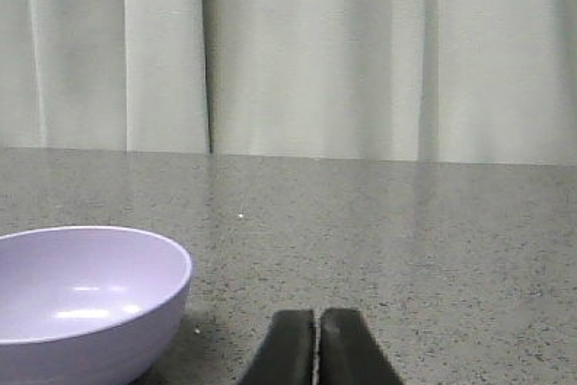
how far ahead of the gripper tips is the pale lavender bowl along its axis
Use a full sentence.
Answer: Only counting the approach direction, the pale lavender bowl is forward of the fingertip plane by 0.246 meters.
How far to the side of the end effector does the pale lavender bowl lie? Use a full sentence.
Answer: The left-right offset of the pale lavender bowl with respect to the end effector is 0.146 meters to the left.
